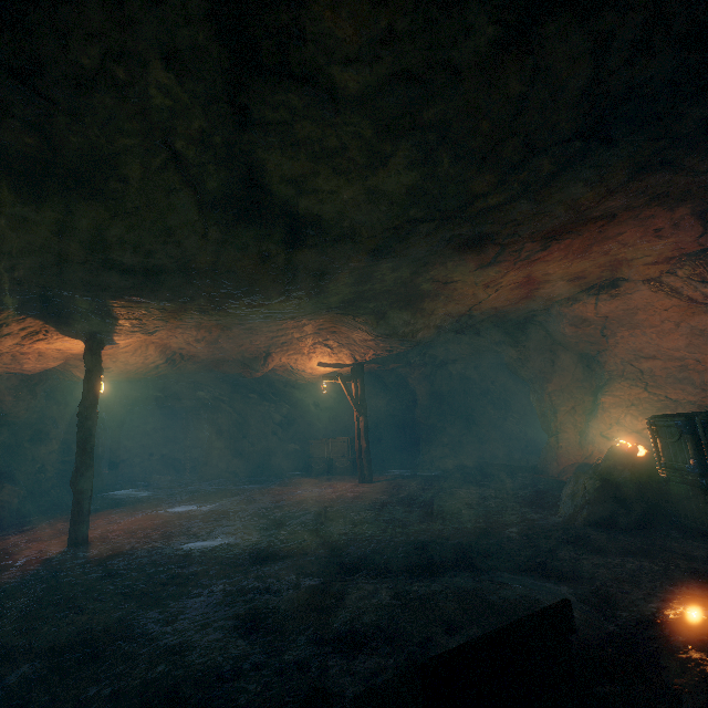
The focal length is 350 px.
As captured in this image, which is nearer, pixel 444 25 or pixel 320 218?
pixel 444 25

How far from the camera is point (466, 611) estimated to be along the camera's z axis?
11.6ft

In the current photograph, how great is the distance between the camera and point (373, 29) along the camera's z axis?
262 centimetres

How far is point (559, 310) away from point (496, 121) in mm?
7995

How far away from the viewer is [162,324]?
888 centimetres

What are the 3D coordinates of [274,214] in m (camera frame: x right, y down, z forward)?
(-1.07, -1.89, 4.77)

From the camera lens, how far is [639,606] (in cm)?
360

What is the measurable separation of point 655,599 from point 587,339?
27.3 ft

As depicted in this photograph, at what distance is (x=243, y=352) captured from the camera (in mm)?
13164

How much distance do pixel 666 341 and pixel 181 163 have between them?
11024 millimetres

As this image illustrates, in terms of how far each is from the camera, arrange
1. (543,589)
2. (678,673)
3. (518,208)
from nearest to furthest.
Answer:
(678,673), (543,589), (518,208)

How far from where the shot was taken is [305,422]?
2188 cm

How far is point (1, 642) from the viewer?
12.5 feet

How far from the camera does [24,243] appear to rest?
4.38 m

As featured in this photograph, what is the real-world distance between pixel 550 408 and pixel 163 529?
1178cm

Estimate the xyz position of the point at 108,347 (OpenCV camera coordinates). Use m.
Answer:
(-7.57, -0.19, 10.94)

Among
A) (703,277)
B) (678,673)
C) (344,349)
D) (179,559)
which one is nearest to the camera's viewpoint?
(678,673)

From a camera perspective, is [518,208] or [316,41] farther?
[518,208]

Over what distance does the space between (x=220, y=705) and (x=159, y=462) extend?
2750cm

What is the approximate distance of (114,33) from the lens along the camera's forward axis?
8.44 feet

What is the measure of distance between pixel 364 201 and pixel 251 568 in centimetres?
573

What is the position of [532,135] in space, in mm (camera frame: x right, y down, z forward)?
(1898, -2320, 3760)
